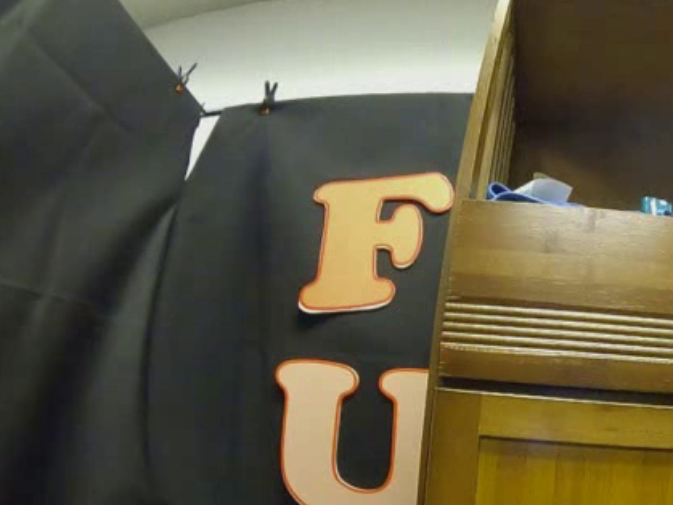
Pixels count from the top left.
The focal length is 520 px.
[request] Pixel (106, 426) — depth (meters)? Digits only.
[reply] 0.742
[request] Pixel (106, 426) and pixel (203, 356): distance (meters)? Digits only.
[reply] 0.238
[request] how far away is pixel (336, 245) from the camera in this shot
(Unit: meters) Digits only.
[reply] 0.968
[request] Looking at this photo, what's the depth of pixel (264, 475) (meters)? Digits only.
[reply] 0.835
